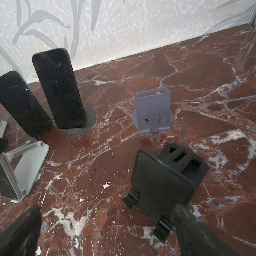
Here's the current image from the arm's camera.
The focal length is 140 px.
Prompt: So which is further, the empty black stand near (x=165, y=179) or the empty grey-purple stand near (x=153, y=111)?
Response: My answer is the empty grey-purple stand.

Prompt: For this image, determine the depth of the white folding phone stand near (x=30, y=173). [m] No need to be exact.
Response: About 0.28 m.

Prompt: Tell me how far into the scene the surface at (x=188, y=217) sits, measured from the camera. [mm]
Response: The camera is 84 mm from the surface at (x=188, y=217).

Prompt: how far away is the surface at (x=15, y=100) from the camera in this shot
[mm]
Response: Its depth is about 294 mm.

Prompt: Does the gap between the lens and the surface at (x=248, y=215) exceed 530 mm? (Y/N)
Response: N

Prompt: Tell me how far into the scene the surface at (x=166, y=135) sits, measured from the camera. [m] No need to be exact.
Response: Maybe 0.30 m.

